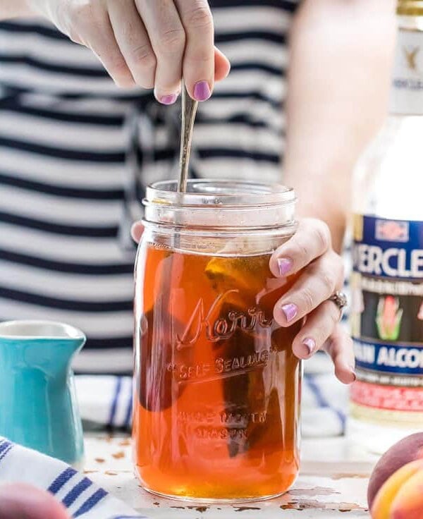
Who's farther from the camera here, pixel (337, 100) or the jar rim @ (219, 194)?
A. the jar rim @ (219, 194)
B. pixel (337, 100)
B.
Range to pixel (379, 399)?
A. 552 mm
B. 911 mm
B.
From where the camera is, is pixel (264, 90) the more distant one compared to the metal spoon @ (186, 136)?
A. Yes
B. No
A.
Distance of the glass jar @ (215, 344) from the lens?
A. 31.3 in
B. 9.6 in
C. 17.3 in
A.
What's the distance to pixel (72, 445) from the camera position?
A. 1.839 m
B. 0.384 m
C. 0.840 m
C.
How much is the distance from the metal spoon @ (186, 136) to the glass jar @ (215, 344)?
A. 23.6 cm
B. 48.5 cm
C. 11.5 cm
C.
